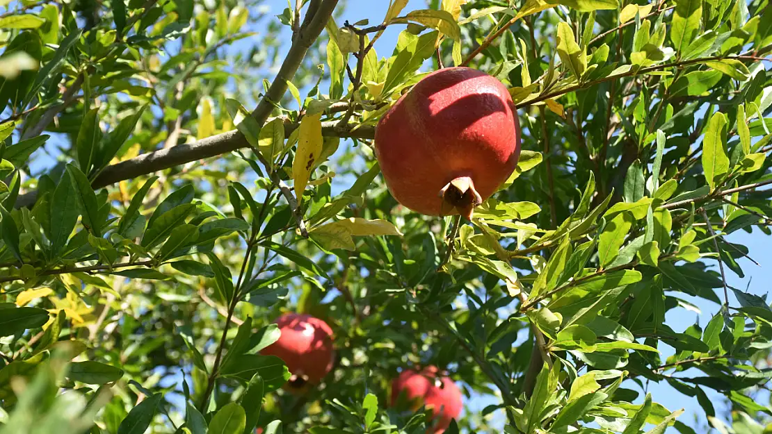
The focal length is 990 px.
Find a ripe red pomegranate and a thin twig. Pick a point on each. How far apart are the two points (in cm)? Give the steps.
Ripe red pomegranate: at (449, 142), depth ≈ 53.1 cm
Thin twig: at (631, 73), depth ≈ 59.8 cm
Gap across the image ≈ 12.4 cm
Depth gap = 59.8 - 53.1 = 6.7 cm
Distance = sqrt(gap across the image^2 + depth gap^2) = sqrt(12.4^2 + 6.7^2) = 14.1 cm
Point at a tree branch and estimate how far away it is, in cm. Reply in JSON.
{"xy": [195, 152], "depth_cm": 65.8}
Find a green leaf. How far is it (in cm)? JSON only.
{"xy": [62, 214], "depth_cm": 56.8}
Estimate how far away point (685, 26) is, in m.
0.611
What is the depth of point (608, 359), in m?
0.575
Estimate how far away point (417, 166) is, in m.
0.540
